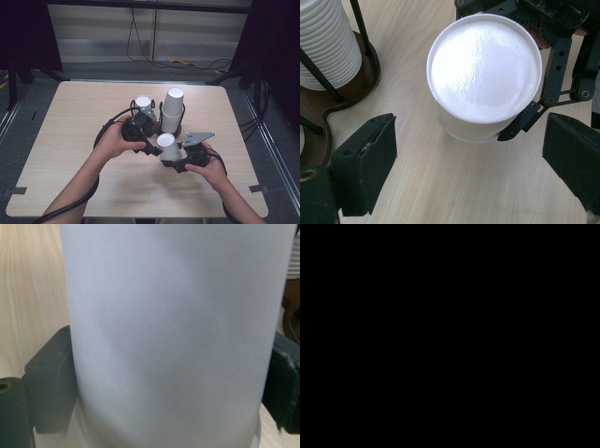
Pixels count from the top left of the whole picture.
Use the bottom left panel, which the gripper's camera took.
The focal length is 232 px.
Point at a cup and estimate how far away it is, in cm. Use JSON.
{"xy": [172, 311], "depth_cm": 4.9}
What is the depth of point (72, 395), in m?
0.078
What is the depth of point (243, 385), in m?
0.062
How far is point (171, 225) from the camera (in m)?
0.043
